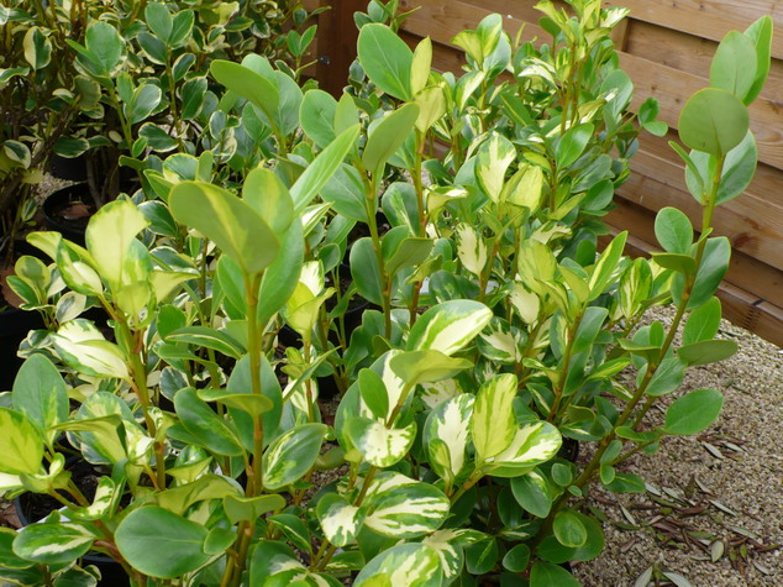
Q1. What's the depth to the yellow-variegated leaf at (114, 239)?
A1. Approximately 93.8 cm

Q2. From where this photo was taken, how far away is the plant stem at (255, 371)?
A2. Approximately 85.9 cm

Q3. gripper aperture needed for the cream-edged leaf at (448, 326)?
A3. Approximately 4.1 cm

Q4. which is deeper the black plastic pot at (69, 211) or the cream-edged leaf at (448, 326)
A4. The black plastic pot

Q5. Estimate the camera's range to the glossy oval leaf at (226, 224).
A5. Approximately 73.8 cm

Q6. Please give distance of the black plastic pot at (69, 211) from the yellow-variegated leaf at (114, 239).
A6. Approximately 192.2 cm

